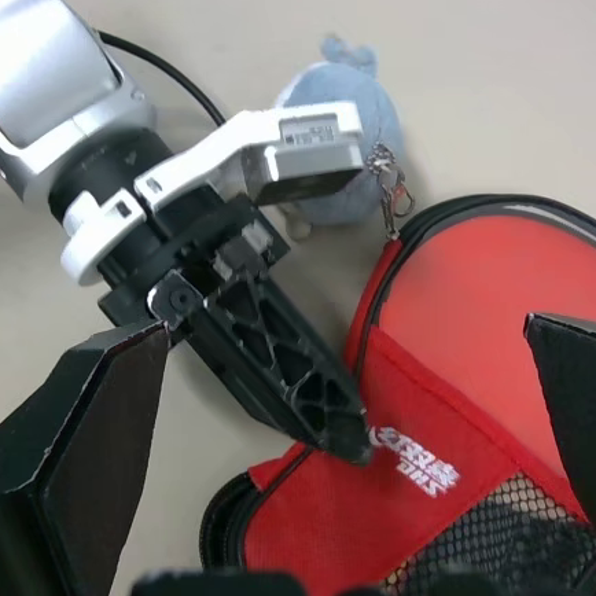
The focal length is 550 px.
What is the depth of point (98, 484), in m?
0.069
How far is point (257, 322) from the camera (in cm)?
15.6
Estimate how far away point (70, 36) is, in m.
0.174
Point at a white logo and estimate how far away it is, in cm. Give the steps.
Position in the image: (408, 457)
Opposite edges: (402, 473), (421, 445)
Apparent size = √((421 - 402)² + (473 - 445)²) = 34 px
Real size ≈ 1.3 cm
Depth = focal length · real size / apparent size = 550 · 1.3 / 34 = 21.0 cm
